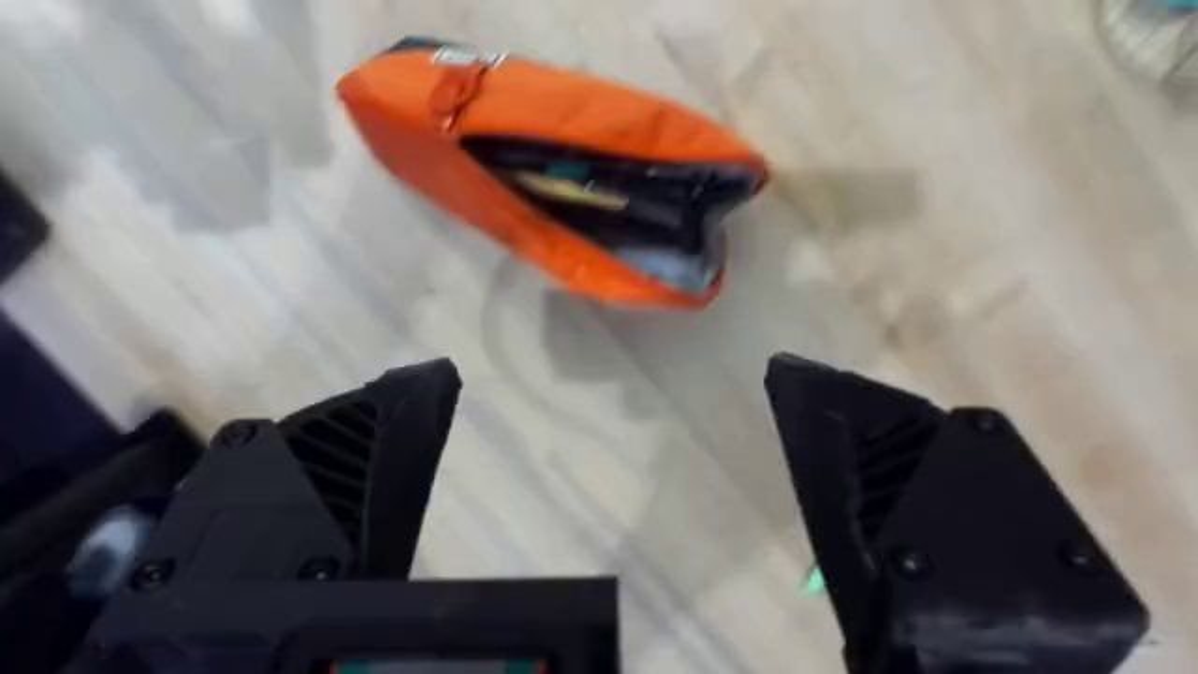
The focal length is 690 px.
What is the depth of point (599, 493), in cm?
46.7
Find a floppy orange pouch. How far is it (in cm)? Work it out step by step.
Location: (575, 165)
Opposite edges: (344, 76), (726, 240)
Span in pixels = √((726 − 344)² + (240 − 76)²) = 416 px
Actual span ≈ 22.5 cm
Depth = focal length × actual span / span in pixels = 690 × 22.5 / 416 = 37.3 cm
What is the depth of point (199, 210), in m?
0.435
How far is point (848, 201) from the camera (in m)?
0.415
